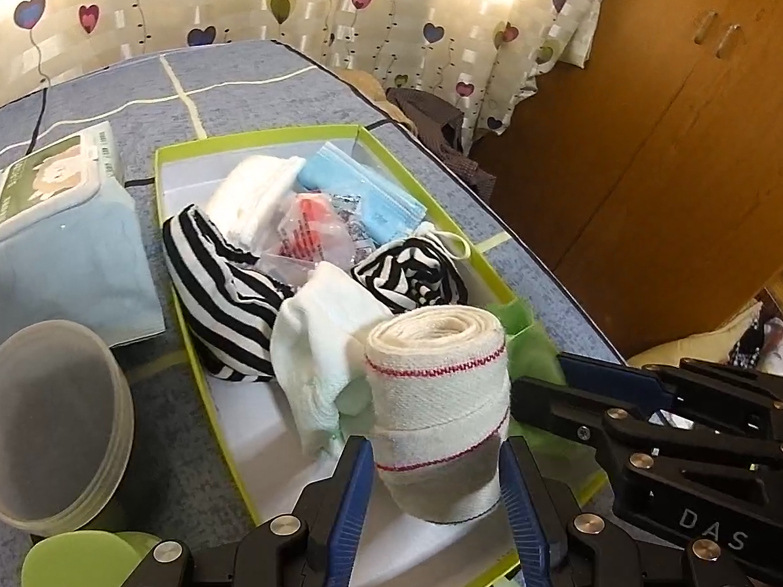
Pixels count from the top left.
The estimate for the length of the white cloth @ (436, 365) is 7.1 centimeters.
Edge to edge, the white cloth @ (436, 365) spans 4.2 centimeters.
